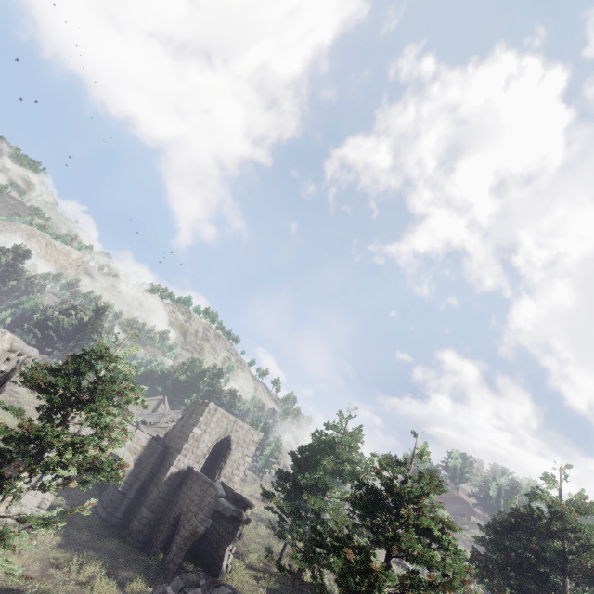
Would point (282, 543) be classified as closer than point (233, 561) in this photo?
No

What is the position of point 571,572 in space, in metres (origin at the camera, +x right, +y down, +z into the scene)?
(11.95, 11.99, 12.94)

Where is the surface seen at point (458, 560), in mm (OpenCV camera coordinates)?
(4443, 7261, 8195)

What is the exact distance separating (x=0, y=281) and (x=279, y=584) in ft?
202

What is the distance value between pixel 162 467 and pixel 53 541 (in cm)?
732

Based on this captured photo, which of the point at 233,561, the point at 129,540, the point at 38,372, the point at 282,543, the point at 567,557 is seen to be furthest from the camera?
the point at 282,543

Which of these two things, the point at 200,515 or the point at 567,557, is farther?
the point at 200,515

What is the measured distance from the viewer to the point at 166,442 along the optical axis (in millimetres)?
25547

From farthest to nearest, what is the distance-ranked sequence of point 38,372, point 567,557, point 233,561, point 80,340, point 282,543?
point 80,340
point 282,543
point 233,561
point 567,557
point 38,372

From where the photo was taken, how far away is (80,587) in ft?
44.8

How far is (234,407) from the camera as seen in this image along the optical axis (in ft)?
246

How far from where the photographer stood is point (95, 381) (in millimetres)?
12117

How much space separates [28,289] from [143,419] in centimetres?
5550

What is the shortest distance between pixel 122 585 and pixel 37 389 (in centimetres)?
1170

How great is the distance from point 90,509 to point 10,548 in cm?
1539

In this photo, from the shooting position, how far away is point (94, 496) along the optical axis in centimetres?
2516

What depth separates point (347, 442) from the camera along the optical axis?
59.2 feet

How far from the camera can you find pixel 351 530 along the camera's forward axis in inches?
634

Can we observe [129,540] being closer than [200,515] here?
No

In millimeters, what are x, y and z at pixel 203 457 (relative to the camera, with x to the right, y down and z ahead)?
(-7331, 12584, 23344)

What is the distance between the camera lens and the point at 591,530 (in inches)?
527

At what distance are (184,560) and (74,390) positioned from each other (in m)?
15.8

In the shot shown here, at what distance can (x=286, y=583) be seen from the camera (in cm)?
2053
